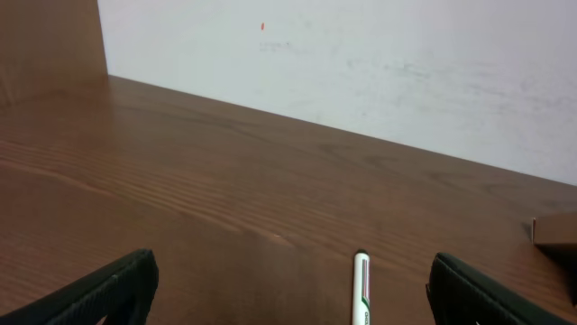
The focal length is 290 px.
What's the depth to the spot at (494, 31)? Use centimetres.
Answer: That's 48.2cm.
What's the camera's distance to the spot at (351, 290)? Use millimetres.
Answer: Maybe 288mm.
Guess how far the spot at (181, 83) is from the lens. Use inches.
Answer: I'd say 25.4in.
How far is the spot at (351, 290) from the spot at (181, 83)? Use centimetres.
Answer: It's about 55.4cm.
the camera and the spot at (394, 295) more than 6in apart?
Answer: yes
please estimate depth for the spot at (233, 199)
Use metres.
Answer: About 0.375m from the camera.
